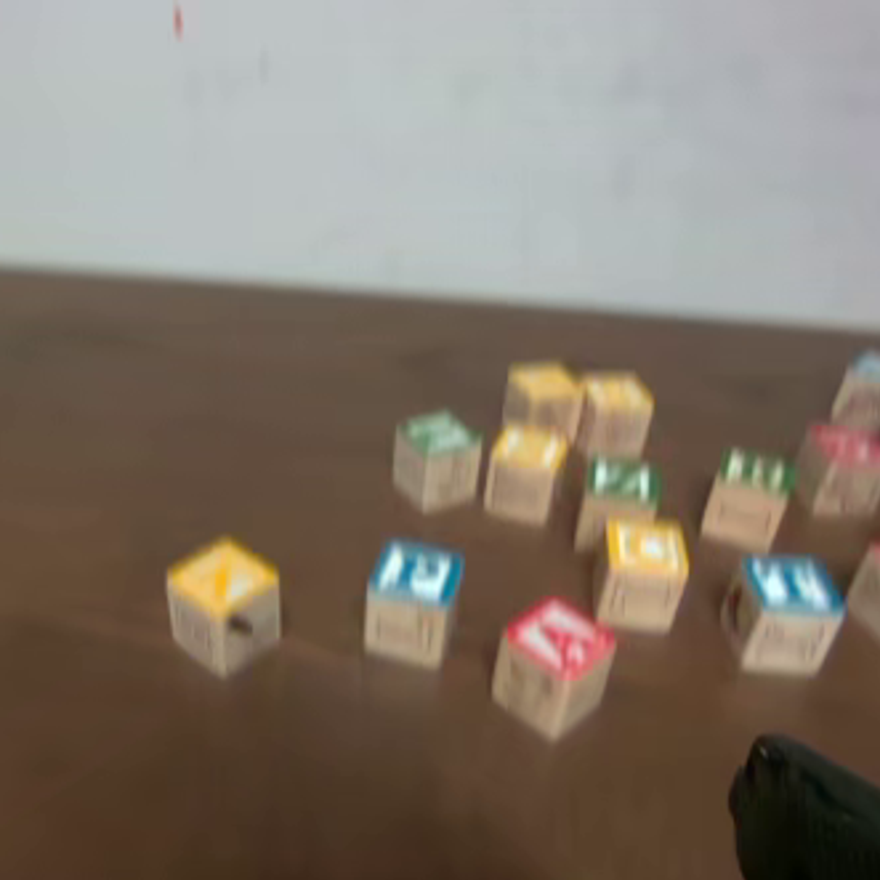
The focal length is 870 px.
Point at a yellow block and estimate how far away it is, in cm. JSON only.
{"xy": [221, 575], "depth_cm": 31.2}
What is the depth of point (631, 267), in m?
0.583
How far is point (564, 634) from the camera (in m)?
0.293
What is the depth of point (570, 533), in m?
0.389
